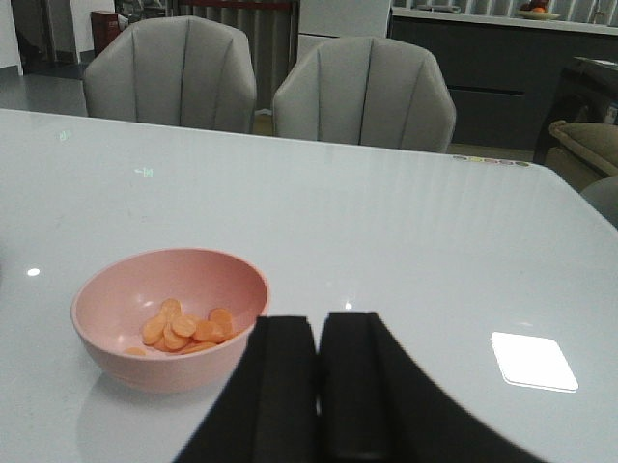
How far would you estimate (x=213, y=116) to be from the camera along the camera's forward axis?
1.360m

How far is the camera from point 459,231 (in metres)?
0.606

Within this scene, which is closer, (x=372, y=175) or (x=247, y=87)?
(x=372, y=175)

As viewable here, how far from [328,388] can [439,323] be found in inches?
14.59

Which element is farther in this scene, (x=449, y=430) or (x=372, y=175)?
(x=372, y=175)

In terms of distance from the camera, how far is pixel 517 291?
1.599ft

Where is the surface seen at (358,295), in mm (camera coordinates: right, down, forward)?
(50, 73, 458)

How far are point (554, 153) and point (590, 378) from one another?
135.7cm

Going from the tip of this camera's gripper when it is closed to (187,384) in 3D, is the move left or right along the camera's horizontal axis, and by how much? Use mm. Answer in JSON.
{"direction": "left", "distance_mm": 77}

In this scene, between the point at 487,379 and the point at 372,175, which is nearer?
the point at 487,379

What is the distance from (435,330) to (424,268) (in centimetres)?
10.5

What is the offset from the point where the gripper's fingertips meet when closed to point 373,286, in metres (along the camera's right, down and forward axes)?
(0.064, 0.035, 0.357)

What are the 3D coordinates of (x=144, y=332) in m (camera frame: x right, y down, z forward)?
(-0.124, 0.086, 0.365)

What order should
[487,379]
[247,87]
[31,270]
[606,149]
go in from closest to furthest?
[487,379], [31,270], [247,87], [606,149]

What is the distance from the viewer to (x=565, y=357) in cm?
40.1

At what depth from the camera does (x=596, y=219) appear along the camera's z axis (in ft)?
2.204

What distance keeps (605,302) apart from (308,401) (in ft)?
1.656

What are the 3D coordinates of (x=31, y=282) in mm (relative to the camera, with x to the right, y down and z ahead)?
(-251, 57, 438)

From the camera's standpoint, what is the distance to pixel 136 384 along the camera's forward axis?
0.296 metres

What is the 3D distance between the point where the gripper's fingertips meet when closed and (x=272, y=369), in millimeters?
30

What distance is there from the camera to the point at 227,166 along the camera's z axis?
0.755 metres

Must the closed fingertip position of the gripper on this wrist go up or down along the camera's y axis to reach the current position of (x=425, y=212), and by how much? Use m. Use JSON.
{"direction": "up", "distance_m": 0.042}

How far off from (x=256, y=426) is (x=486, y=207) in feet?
2.182

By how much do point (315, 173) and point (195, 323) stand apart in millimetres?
429

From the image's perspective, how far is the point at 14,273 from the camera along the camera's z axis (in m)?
0.447

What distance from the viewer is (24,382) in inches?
13.04

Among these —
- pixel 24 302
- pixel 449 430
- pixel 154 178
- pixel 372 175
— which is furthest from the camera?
pixel 372 175
